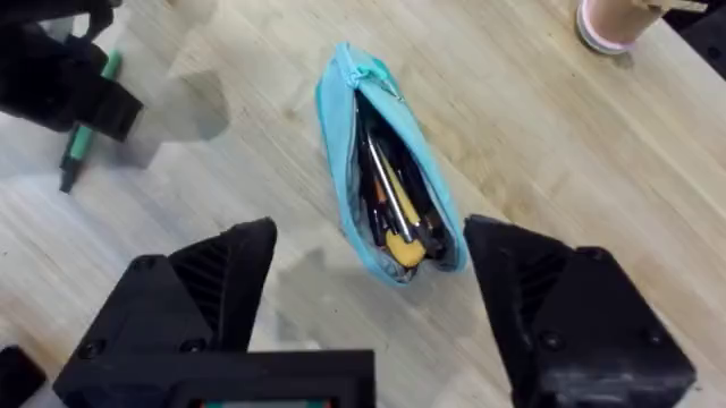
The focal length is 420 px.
From the viewpoint of this shot, is the surface at (248, 109) under 90 centimetres away? Yes or no?
Yes.

From where the camera stands, is the surface at (437, 59) or the bag at (342, 126) closer?
bag at (342, 126)

In terms of depth, which comes first from the camera: the surface at (672, 316) or the surface at (57, 312)?
surface at (57, 312)

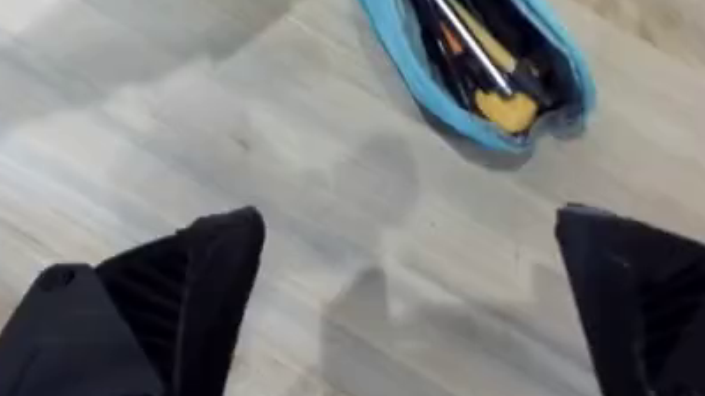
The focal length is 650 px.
From the viewpoint of this shot, is the surface at (592, 140) under 78 centimetres away? Yes or no?
Yes.

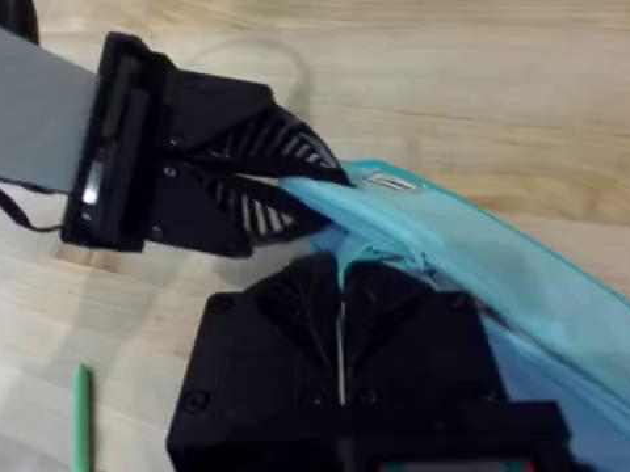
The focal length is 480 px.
From the viewpoint of this shot, is the bag at (541, 315) under 9.2 centimetres away? Yes or no?
No.

